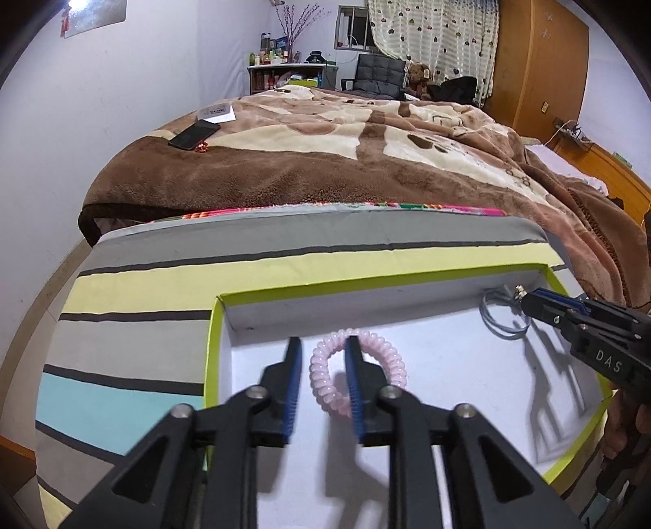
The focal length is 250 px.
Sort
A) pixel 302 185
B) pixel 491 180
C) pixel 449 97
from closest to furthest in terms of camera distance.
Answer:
pixel 302 185 < pixel 491 180 < pixel 449 97

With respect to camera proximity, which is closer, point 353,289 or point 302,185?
point 353,289

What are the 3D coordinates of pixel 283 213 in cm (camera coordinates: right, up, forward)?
(-3.7, 6.3, 22.8)

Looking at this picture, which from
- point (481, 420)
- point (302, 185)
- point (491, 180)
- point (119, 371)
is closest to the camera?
point (481, 420)

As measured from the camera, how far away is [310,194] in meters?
0.381

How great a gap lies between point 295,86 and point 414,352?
152.8 centimetres

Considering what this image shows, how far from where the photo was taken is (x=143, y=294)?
160mm

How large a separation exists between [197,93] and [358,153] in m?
1.593

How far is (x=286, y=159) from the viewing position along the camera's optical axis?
0.445 metres

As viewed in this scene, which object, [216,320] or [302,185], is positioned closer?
[216,320]

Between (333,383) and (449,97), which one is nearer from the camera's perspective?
(333,383)

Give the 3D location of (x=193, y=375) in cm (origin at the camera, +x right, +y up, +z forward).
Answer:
(-7.7, -5.7, 12.7)

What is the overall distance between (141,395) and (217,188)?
0.377 metres

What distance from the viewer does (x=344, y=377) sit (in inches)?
5.29

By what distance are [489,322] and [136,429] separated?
0.253 m

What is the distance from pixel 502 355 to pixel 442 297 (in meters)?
0.067

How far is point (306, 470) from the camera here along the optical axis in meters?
0.098

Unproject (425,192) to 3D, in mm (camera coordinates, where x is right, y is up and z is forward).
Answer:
(205, 174, 448)

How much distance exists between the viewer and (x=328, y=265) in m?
0.190

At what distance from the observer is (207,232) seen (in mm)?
208

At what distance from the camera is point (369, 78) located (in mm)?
1701

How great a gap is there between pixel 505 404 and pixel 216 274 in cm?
22.9

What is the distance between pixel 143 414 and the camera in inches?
4.09
